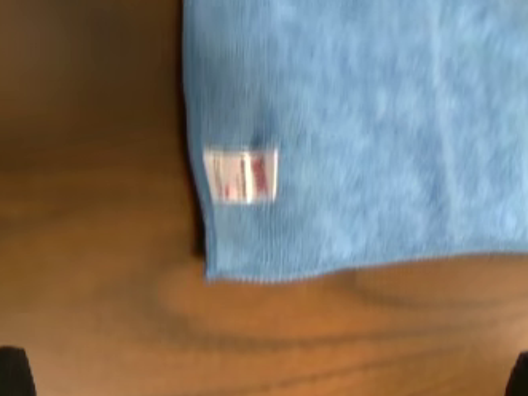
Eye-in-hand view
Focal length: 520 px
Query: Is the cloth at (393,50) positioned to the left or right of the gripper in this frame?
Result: right
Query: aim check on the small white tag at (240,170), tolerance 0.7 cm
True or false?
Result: false
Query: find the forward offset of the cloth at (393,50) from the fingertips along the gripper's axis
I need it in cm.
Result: 19.9
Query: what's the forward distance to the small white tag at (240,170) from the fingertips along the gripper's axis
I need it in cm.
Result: 12.9
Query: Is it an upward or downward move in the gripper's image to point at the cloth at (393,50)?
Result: up
